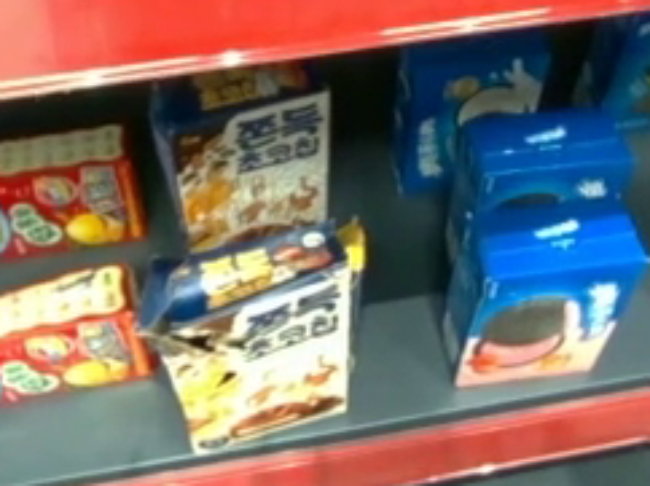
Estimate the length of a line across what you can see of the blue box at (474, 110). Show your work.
True size ≈ 9.8 cm
Endpoints: (394, 122), (538, 102)
Size in pixels = sqrt((538 - 394)^2 + (122 - 102)^2) = 145 px
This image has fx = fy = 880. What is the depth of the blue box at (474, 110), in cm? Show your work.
Depth = focal length * true size / size in pixels = 880 * 9.8 / 145 = 59.5 cm
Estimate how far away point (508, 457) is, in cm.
56.1
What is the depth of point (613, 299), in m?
0.490
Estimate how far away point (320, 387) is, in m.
0.514
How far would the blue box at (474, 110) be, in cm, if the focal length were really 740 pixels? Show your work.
Depth = focal length * true size / size in pixels = 740 * 9.8 / 145 = 50.0 cm
